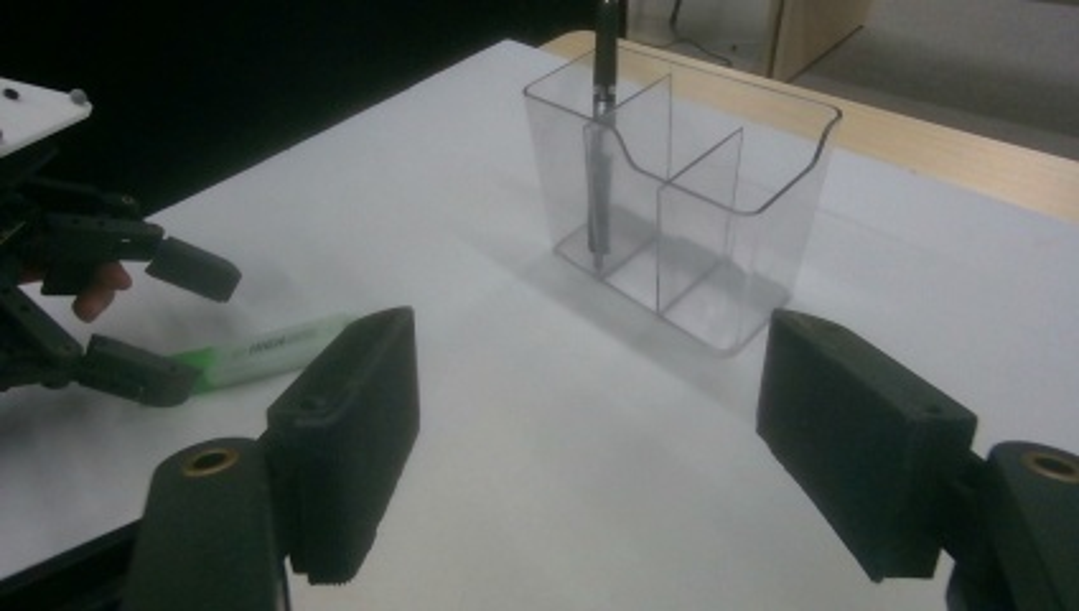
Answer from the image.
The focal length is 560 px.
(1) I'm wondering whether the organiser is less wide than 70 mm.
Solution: Nope.
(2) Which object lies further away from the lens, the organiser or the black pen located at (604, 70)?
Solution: The black pen.
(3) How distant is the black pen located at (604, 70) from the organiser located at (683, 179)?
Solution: Roughly 82 mm.
